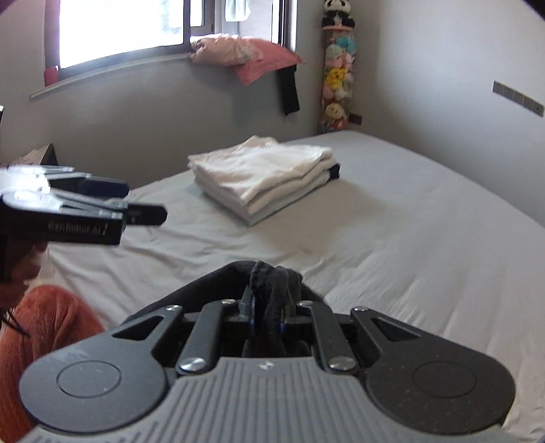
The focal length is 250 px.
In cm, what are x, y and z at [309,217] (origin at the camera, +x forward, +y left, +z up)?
(61.7, -9.9, 2.6)

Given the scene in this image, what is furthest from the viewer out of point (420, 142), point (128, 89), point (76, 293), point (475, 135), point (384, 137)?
point (384, 137)

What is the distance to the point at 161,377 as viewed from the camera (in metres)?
0.048

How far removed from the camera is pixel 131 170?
1.373 metres

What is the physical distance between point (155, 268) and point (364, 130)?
2.110 meters

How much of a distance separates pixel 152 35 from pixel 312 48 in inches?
49.69

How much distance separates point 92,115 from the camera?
1039 mm

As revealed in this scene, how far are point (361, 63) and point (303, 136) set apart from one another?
85.9 cm

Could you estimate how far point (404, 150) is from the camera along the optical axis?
108.9 centimetres

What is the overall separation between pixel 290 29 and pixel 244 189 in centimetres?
176.4

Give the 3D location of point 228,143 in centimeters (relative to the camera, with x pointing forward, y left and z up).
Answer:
(173.0, 28.6, 60.0)

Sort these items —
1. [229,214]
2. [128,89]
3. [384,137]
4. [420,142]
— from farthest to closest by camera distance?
[384,137] → [420,142] → [128,89] → [229,214]

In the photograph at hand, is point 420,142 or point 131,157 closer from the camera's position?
point 131,157

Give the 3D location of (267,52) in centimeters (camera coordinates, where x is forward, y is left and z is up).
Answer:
(133.2, 1.1, 111.2)

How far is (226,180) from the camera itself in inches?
24.18

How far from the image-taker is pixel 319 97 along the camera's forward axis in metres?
2.009

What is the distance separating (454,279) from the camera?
0.444 meters

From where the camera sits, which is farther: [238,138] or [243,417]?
[238,138]

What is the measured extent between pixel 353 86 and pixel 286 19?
826mm

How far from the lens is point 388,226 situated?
593mm

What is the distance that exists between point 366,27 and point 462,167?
136.0 centimetres

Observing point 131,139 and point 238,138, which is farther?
point 238,138

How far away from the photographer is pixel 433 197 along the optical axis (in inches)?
28.41
